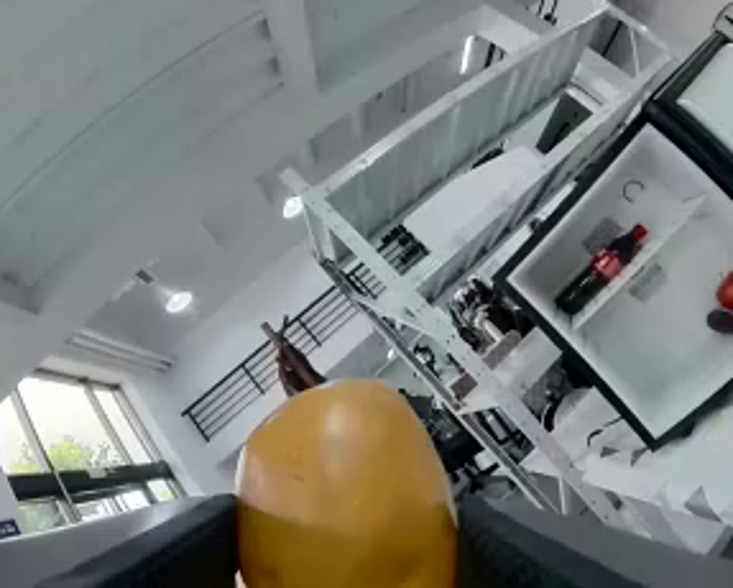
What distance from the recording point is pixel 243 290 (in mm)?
6684

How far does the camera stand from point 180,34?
4.442 feet

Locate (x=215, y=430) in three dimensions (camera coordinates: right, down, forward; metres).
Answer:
(-2.673, 2.439, 6.341)

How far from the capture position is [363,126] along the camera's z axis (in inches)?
192.87

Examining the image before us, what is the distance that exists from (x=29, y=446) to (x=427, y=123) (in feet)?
16.27

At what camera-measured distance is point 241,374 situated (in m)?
6.54

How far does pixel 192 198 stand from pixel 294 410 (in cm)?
204.0

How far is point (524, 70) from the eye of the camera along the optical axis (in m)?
1.54

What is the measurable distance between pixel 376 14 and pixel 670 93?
205.6 cm

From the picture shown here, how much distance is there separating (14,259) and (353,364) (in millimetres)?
5332

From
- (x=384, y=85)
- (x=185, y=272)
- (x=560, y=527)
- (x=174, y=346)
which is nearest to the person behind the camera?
(x=560, y=527)

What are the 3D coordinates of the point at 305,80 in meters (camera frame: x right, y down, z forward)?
(-0.313, -1.126, 1.873)

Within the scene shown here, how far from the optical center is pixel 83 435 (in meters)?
4.21

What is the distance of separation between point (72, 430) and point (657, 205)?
5.92m

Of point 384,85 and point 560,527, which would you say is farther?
point 384,85

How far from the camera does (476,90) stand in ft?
4.48

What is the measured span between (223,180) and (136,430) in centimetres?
547.8

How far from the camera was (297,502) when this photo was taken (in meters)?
0.10

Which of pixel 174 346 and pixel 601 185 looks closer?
pixel 601 185

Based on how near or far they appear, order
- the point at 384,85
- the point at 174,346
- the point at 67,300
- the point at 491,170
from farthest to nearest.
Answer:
1. the point at 174,346
2. the point at 491,170
3. the point at 384,85
4. the point at 67,300

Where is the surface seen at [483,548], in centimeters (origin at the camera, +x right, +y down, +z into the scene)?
(3.1, 6.5, 8.6)

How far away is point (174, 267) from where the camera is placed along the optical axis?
5.18m

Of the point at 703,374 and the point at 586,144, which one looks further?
the point at 586,144
